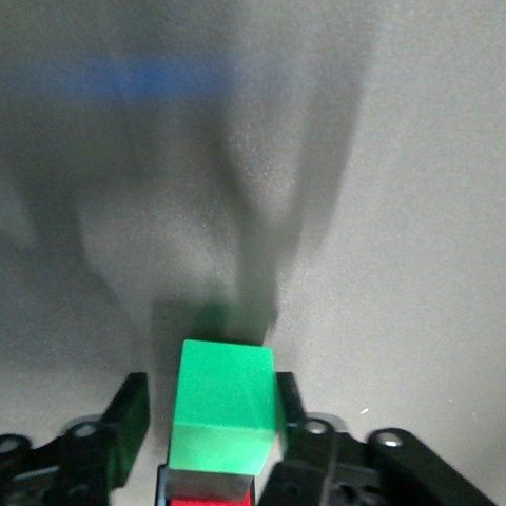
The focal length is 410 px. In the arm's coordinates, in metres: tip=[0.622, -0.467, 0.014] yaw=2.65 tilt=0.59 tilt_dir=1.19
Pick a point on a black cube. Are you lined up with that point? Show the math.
Black cube: pixel (209, 484)
Spot straight below the gripper: (211, 412)
Gap right in the image: about -0.002 m
Gap up in the image: about -0.010 m
Image right, in the arm's axes = (cos(yaw), sin(yaw)) = (cos(2.65), sin(2.65)) = (-0.882, 0.472)
Image up, in the arm's axes = (-sin(yaw), cos(yaw)) = (-0.472, -0.882)
Move = gap right * image right + gap up * image up = -0.002 * (-0.882, 0.472) + (-0.010) * (-0.472, -0.882) = (0.006, 0.008) m
Target = tip + move = (0.622, -0.467) + (0.006, 0.008) = (0.628, -0.459) m
Distance to move = sqrt(0.006^2 + 0.008^2) = 0.010 m
Lined up (within 0.02 m)? 0.010 < 0.02, so yes
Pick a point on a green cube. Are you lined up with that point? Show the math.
Green cube: pixel (225, 401)
Spot straight below the gripper: (211, 412)
Gap right in the image: about 0.005 m
Gap up in the image: about 0.028 m
Image right, in the arm's axes = (cos(yaw), sin(yaw)) = (cos(2.65), sin(2.65)) = (-0.882, 0.472)
Image up, in the arm's axes = (-sin(yaw), cos(yaw)) = (-0.472, -0.882)
Move = gap right * image right + gap up * image up = 0.005 * (-0.882, 0.472) + 0.028 * (-0.472, -0.882) = (-0.018, -0.022) m
Target = tip + move = (0.622, -0.467) + (-0.018, -0.022) = (0.604, -0.489) m
Distance to move = sqrt((-0.018)^2 + (-0.022)^2) = 0.028 m
Lined up (within 0.02 m)? 0.028 >= 0.02, so no
